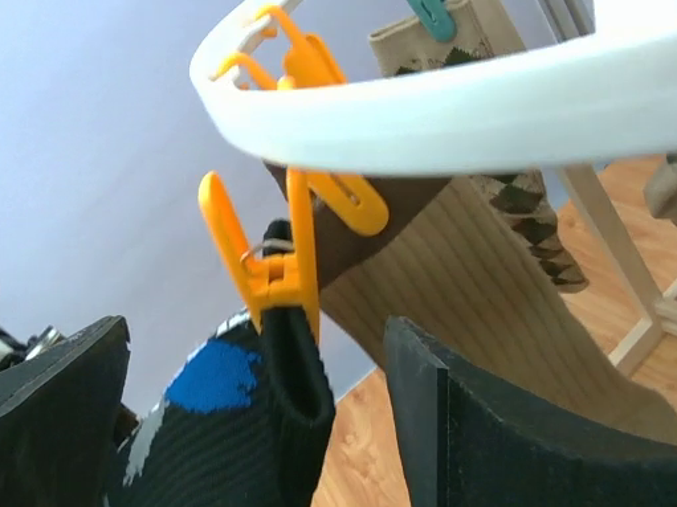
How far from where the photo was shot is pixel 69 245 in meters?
0.62

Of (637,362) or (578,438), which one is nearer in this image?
(578,438)

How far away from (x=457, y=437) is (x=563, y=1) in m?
0.74

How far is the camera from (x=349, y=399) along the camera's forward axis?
0.76 metres

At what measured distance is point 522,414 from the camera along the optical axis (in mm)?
85

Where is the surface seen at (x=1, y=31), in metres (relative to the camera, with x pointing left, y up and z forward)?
(0.331, 0.219, 0.525)

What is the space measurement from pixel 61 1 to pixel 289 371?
527mm

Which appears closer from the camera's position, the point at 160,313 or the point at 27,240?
the point at 27,240

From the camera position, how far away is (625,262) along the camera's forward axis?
53.8cm

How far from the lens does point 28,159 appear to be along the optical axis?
57.6 centimetres

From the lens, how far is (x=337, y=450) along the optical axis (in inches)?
28.00

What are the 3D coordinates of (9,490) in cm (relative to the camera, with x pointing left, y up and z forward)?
(4.9, -3.5, 7.9)

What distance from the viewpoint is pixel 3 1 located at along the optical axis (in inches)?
20.36

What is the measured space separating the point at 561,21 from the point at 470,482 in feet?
2.48

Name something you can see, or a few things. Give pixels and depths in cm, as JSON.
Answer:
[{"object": "orange clip", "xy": [282, 274], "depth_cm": 17.5}]

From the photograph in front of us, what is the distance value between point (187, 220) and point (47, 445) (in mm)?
591

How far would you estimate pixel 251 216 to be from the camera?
0.69 metres

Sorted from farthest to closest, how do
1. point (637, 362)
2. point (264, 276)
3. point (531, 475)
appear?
point (637, 362) → point (264, 276) → point (531, 475)
